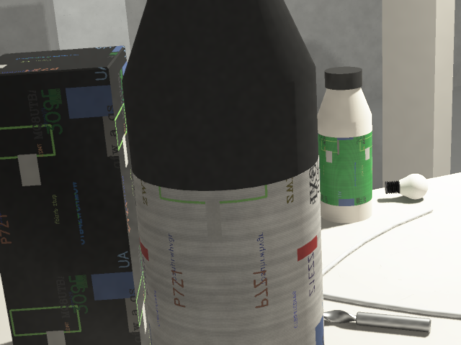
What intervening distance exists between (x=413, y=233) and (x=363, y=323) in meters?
0.15

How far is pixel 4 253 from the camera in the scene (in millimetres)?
392

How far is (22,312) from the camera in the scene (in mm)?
403

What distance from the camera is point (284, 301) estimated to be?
0.29m

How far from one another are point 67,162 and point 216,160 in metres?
0.13

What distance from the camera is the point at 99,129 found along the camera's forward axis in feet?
1.22

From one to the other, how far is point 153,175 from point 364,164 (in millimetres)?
357

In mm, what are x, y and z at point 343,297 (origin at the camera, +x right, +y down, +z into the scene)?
(74, 83, 493)

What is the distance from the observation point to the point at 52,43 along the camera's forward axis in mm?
2268

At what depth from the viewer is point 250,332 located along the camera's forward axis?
0.29m

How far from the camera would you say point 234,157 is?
26.7 cm

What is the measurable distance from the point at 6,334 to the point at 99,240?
138 mm

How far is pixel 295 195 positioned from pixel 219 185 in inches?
1.24

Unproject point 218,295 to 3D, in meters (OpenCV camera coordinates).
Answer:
(-0.004, 0.046, 0.284)

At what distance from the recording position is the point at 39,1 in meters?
3.28

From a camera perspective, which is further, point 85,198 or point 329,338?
point 329,338

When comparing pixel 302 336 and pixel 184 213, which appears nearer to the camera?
pixel 184 213

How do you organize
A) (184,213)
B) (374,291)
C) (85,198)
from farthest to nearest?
(374,291), (85,198), (184,213)

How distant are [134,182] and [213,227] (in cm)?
4.2

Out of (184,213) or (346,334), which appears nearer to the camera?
(184,213)

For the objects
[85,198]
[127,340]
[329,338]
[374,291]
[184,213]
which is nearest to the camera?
[184,213]

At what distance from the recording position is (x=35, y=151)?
37.5cm

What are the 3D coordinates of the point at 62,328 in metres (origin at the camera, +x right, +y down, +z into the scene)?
(-0.091, 0.084, 0.406)
